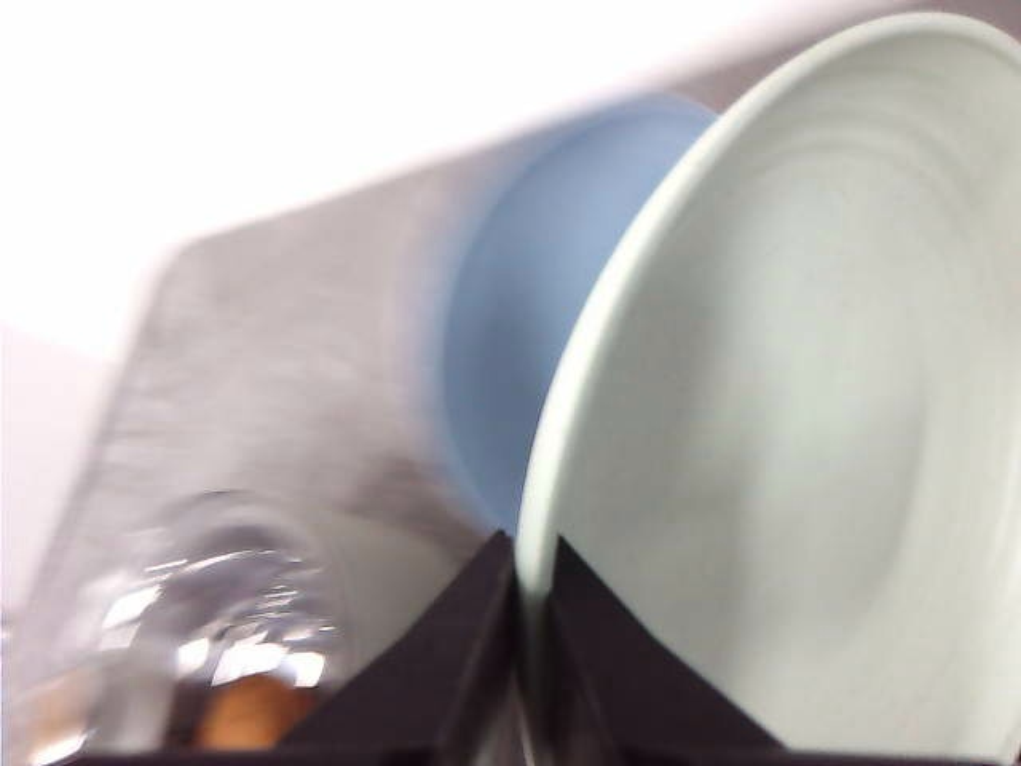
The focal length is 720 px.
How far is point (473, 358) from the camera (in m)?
0.293
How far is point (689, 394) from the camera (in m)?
0.148
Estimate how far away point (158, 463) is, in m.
0.718
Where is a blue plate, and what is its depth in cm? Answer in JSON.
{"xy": [536, 251], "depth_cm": 29.9}
